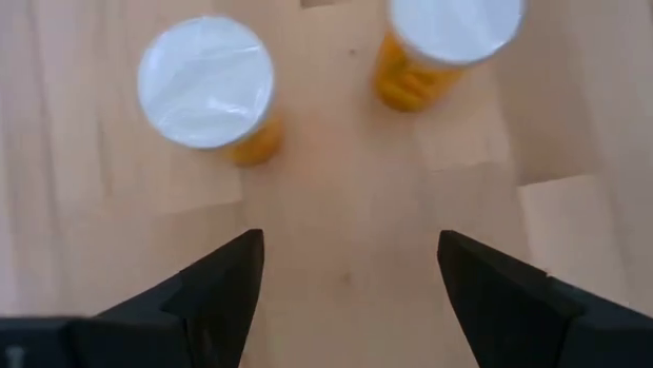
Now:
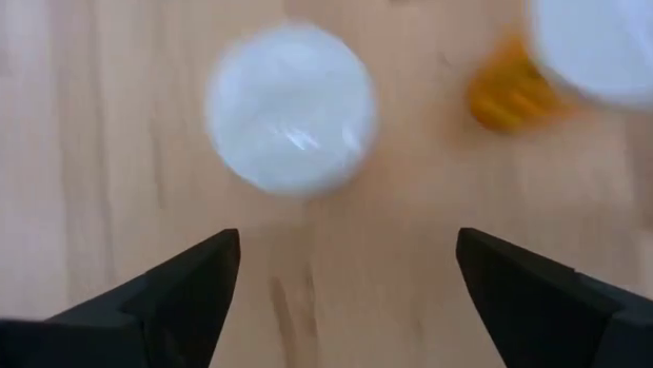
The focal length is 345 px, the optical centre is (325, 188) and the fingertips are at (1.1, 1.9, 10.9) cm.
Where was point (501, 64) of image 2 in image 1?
[388, 50]
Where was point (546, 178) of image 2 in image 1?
[444, 147]
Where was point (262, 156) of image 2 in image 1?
[189, 122]
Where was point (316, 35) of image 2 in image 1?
[229, 24]
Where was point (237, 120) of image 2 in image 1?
[166, 93]
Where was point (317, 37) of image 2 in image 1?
[229, 25]
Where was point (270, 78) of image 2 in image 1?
[191, 58]
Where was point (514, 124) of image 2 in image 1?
[414, 103]
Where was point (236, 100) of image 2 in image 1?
[164, 77]
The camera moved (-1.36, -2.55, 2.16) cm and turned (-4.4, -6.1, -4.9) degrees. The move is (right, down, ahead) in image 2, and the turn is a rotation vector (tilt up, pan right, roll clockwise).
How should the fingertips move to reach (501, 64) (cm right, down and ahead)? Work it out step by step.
Same point in image 1: (388, 50)
Lens distortion: small
Corrected for the turn = (388, 50) rotated by (4.4, 6.1, 4.9) degrees = (443, 22)
Disparity in x = 443 − 501 = -58 px
Pixels from centre = 443 − 325 = 118 px
Depth = (focal length × move right − pixels from centre × move ahead) ÷ disparity = (345 × (-1.36) − 118 × 2.16) ÷ (-58) = (-469.2 − 254.88) ÷ (-58) = -724.08 ÷ (-58) = 12.5 cm
Right of the camera = (x − centre x) × depth ÷ focal length = (501 − 325) × 12.5 ÷ 345 = 6.4 cm
Down from the camera = (y − centre y) × depth ÷ focal length = (64 − 188) × 12.5 ÷ 345 = -4.5 cm
Offset = (right, down, depth) − fingertips = (6.4, -4.5, 12.5) − (1.1, 1.9, 10.9) = (5.3, -6.4, 1.6) cm
Between the fingers? no
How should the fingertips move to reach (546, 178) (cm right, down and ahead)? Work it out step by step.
Same point in image 1: (444, 147)
Lens distortion: small
Corrected for the turn = (444, 147) rotated by (4.4, 6.1, 4.9) degrees = (493, 130)
Disparity in x = 493 − 546 = -53 px
Pixels from centre = 493 − 325 = 168 px
Depth = (focal length × move right − pixels from centre × move ahead) ÷ disparity = (345 × (-1.36) − 168 × 2.16) ÷ (-53) = (-469.2 − 362.88) ÷ (-53) = -832.08 ÷ (-53) = 15.7 cm
Right of the camera ≈ 10.2 cm
Down from the camera ≈ -0.4 cm
Offset = (right, down, depth) − fingertips = (10.2, -0.4, 15.7) − (1.1, 1.9, 10.9) = (9.1, -2.3, 4.8) cm
Between the fingers? no
